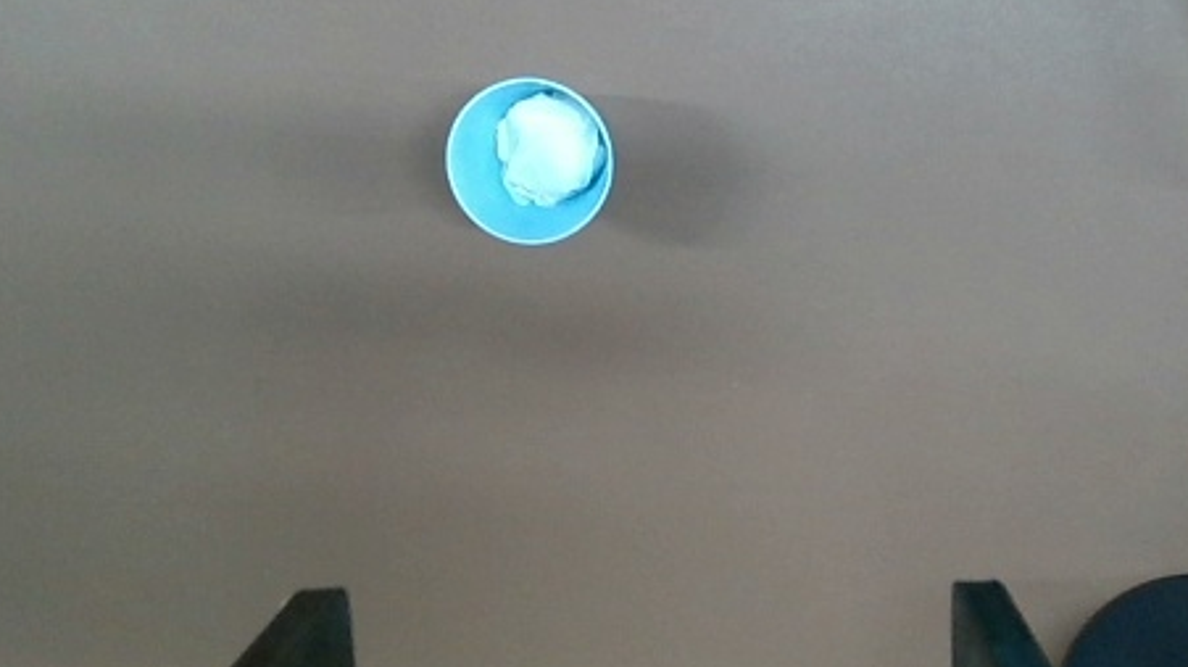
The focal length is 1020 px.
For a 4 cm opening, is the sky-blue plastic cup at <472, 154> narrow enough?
No
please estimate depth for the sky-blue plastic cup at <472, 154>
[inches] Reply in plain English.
Measured from the camera, the sky-blue plastic cup at <472, 154> is 19.9 in away.
